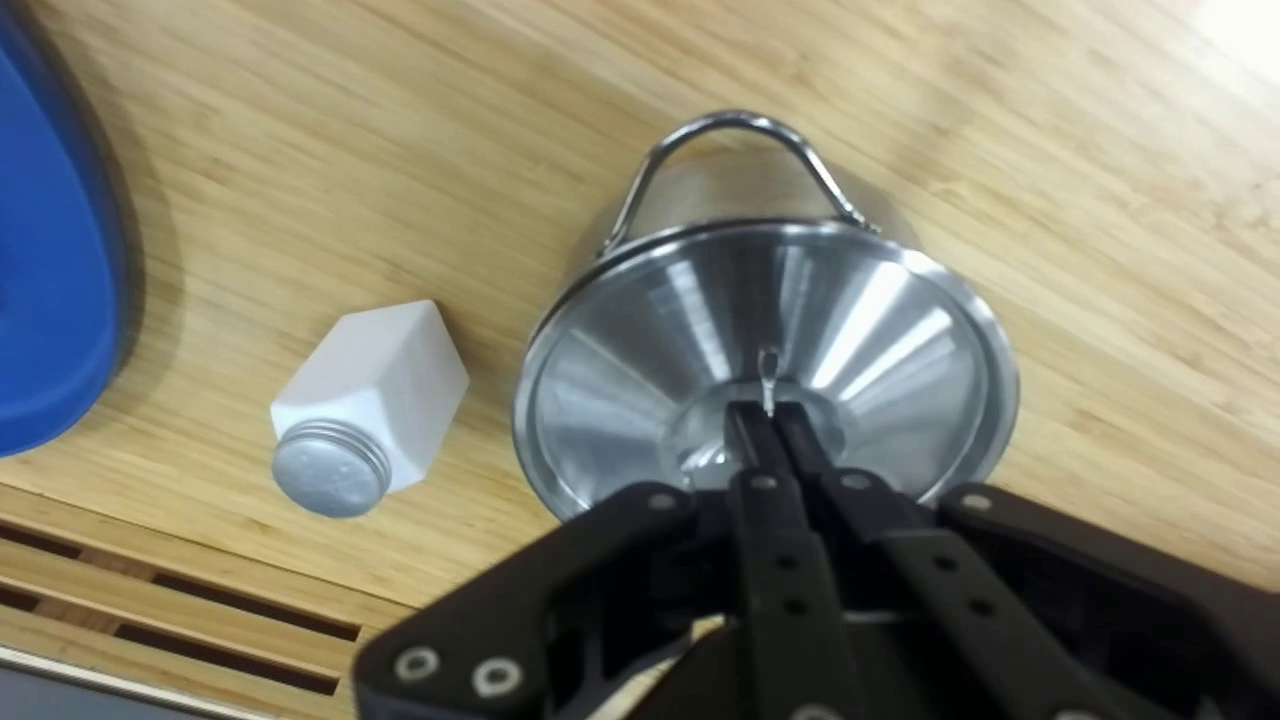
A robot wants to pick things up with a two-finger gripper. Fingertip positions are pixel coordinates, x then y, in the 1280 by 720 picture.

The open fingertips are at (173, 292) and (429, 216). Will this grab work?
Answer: No

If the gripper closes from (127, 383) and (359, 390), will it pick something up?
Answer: No

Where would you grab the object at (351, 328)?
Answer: [[258, 358], [469, 465]]

